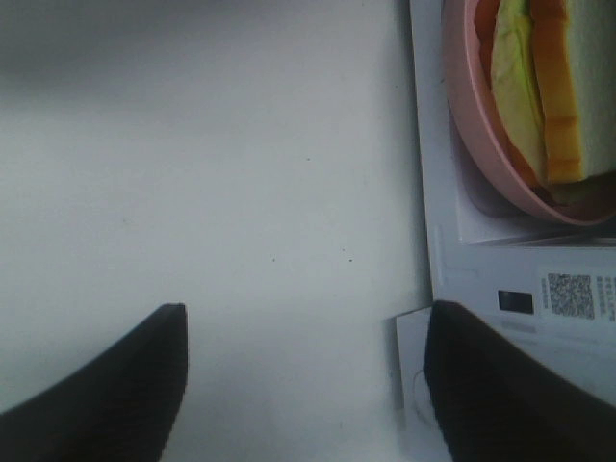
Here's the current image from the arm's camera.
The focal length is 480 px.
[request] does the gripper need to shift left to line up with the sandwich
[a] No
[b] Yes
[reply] [a] No
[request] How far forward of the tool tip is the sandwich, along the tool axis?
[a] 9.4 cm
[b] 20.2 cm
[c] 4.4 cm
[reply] [b] 20.2 cm
